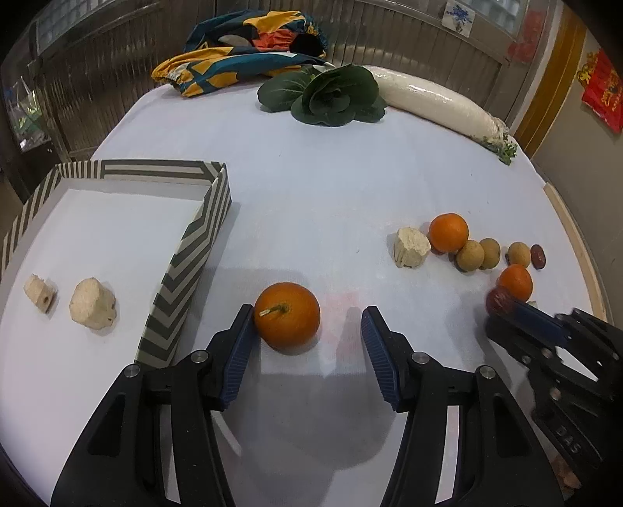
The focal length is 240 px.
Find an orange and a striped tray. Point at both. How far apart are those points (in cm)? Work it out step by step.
Orange: at (286, 316), depth ~ 9.9 cm
Striped tray: at (171, 303), depth ~ 9.7 cm
Gap across the image ~ 5.4 cm
Depth gap = 9.9 - 9.7 = 0.2 cm
Distance = sqrt(gap across the image**2 + depth gap**2) = sqrt(5.4**2 + 0.2**2) = 5.4 cm
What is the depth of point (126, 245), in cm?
13.5
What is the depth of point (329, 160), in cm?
20.9
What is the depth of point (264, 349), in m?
0.115
